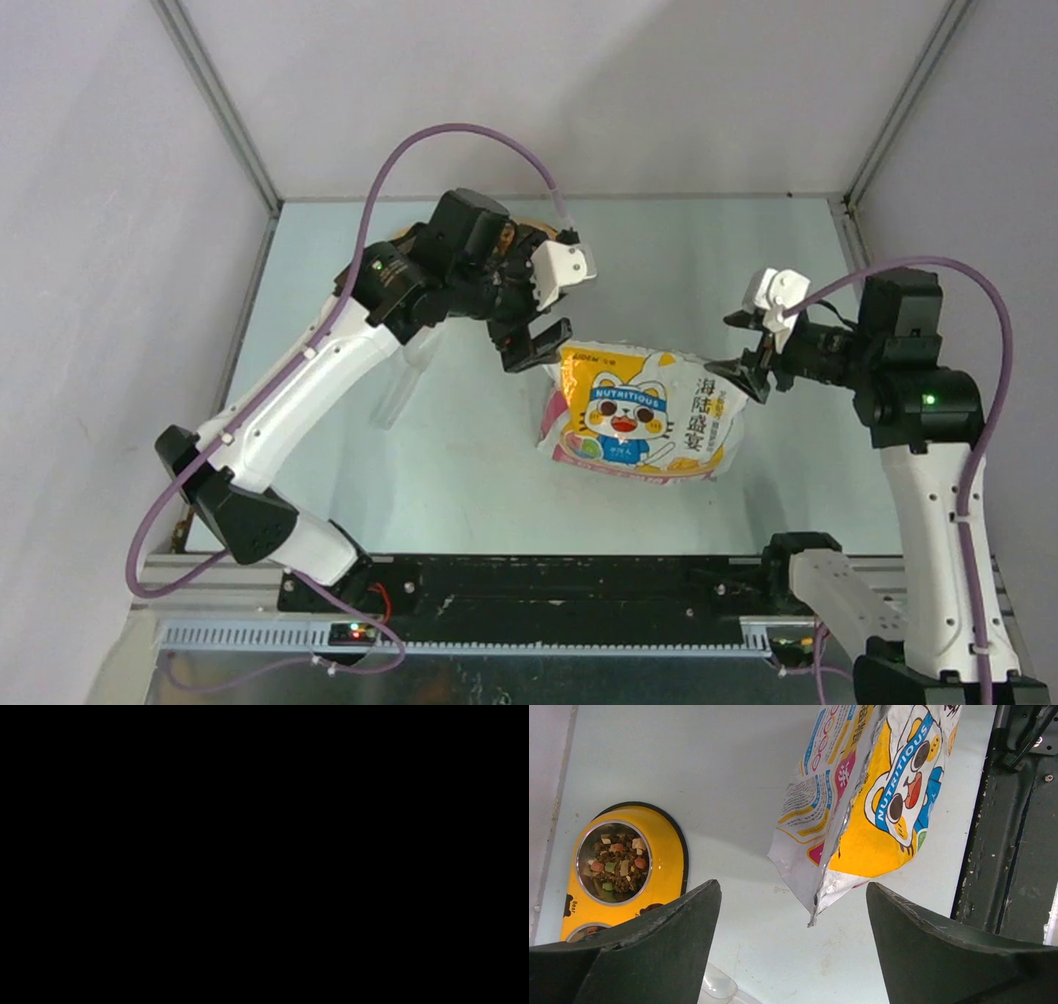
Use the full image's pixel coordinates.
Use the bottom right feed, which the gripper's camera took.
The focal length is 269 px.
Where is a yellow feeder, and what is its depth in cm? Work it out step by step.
Position in the image: (663, 851)
Edges: (567, 885), (683, 836)
Apparent size = sqrt((683 - 567)^2 + (885 - 836)^2) = 126 px
Physical size ≈ 20.3 cm
Distance = focal length * physical size / apparent size = 269 * 20.3 / 126 = 43.3 cm
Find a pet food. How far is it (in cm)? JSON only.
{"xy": [614, 865], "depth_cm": 44.0}
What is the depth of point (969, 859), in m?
0.397
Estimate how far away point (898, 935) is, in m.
0.103
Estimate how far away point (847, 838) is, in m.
0.188
